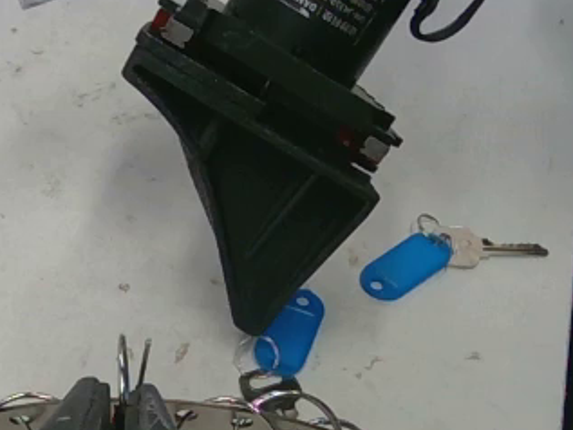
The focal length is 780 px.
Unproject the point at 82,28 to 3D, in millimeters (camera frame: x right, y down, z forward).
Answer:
(-129, -117, 492)

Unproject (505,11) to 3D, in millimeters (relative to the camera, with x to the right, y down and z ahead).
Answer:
(133, -125, 539)

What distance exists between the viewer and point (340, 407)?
324 millimetres

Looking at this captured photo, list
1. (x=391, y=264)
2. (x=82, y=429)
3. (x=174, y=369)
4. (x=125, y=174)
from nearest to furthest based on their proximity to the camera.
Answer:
(x=82, y=429) → (x=174, y=369) → (x=391, y=264) → (x=125, y=174)

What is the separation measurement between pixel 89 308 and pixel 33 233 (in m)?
0.055

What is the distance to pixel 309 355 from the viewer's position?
34.0cm

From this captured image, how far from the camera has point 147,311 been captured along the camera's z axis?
34.6 centimetres

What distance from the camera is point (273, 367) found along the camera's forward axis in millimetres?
330

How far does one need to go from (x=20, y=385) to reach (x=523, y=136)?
0.973ft

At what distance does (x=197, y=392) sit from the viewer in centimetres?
32.0

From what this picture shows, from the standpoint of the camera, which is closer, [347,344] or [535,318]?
[347,344]

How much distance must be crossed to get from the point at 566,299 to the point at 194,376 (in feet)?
0.572

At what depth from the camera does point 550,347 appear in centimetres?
35.7

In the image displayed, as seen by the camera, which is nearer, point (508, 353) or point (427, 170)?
point (508, 353)

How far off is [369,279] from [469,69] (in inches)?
7.06

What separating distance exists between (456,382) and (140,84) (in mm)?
181

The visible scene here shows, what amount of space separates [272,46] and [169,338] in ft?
0.446

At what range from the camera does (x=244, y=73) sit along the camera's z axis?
0.891 ft

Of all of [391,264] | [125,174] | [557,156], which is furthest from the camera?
[557,156]

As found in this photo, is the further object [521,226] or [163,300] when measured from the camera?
[521,226]

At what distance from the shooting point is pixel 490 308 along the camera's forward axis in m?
0.369

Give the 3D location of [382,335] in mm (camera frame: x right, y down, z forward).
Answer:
(41, 53, 352)

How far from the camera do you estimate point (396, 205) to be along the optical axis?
408 mm
